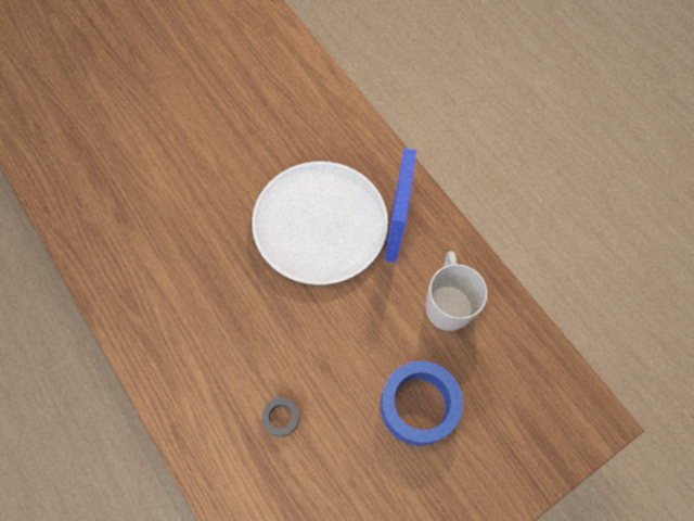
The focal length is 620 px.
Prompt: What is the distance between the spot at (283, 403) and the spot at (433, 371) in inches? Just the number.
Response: 8.2

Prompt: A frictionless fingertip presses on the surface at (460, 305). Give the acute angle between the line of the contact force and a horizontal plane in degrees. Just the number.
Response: 90

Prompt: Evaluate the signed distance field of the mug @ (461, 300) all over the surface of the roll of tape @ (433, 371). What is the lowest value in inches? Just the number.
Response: 2.4

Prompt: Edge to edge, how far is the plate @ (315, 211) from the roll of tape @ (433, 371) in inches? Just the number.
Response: 6.0

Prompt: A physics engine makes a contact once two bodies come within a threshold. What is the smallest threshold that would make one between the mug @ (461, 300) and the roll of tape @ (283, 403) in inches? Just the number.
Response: 9.0

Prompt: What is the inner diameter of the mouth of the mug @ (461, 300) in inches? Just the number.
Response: 3.0

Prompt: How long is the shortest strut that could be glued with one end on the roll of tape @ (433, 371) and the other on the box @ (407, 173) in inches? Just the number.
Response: 6.5

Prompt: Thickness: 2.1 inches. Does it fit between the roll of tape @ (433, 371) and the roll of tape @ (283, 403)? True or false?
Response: true

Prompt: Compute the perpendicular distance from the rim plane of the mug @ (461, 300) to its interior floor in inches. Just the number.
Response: 3.0

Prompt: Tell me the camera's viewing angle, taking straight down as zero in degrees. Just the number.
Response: 22

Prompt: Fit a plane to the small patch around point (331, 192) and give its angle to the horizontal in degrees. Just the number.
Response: 0

